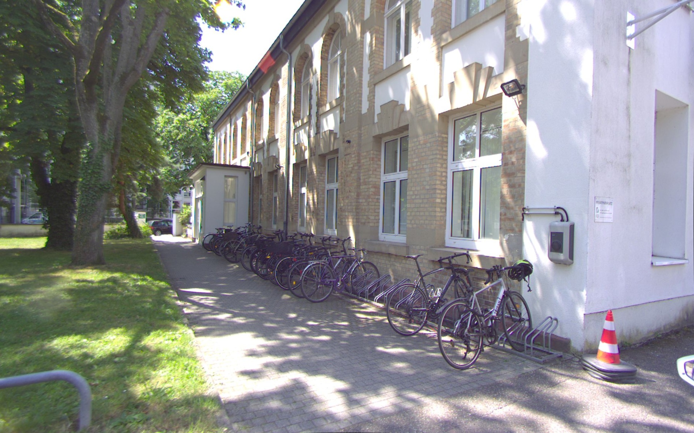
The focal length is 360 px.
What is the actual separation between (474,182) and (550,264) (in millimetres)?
1900

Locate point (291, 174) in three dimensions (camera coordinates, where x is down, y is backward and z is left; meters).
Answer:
(-1.51, -12.40, 2.04)

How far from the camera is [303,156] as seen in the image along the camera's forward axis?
11.4m

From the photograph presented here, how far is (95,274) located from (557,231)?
8339mm

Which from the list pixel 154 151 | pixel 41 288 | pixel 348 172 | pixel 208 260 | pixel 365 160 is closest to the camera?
pixel 41 288

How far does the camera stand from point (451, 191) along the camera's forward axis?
6318 millimetres

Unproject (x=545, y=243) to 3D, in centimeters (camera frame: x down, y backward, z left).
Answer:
(28, -431, -237)

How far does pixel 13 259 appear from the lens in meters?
9.43

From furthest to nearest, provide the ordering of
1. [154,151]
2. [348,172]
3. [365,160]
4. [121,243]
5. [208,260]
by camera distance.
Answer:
[154,151] > [121,243] > [208,260] > [348,172] > [365,160]

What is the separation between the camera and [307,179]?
1105 centimetres

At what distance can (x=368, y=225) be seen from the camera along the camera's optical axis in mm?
8097

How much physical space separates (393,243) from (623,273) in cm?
371

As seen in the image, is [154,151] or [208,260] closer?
[208,260]

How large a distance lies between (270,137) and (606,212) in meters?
12.1

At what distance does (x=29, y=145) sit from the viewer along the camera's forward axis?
1079cm

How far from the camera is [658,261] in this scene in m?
4.91

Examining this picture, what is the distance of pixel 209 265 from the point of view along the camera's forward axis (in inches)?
417

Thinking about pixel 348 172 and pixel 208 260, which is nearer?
pixel 348 172

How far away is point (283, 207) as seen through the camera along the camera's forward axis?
12555mm

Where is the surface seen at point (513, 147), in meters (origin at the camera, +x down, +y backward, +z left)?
(-0.97, -4.98, -2.29)

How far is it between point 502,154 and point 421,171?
1701 millimetres

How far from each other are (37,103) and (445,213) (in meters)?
12.8

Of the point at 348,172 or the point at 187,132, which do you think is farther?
the point at 187,132
